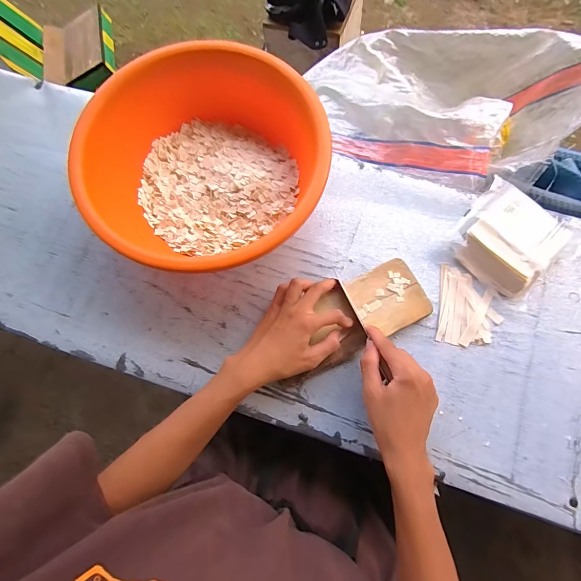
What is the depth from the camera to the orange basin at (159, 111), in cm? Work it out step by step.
Edge pixels: (68, 156), (332, 156)
Actual size parallel to the image plane ≈ 36.0 cm
Size in pixels = 332 − 68 = 264 px
Focal length ≈ 330 px
Distance = focal length × actual size ÷ size in pixels = 330 × 36.0 ÷ 264 = 45.0 cm
